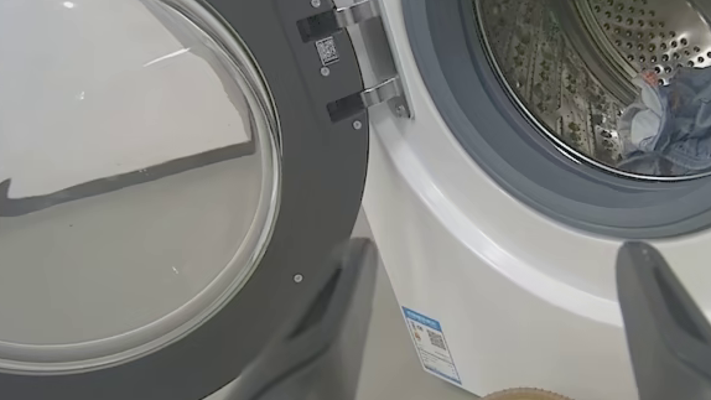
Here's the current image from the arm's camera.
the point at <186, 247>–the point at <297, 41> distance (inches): 7.3
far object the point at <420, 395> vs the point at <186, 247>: point at <420, 395>
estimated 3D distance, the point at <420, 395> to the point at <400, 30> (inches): 19.0
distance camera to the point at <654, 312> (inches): 3.2
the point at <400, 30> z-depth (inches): 21.0
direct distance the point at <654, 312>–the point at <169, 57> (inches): 17.1
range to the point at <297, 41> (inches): 20.2
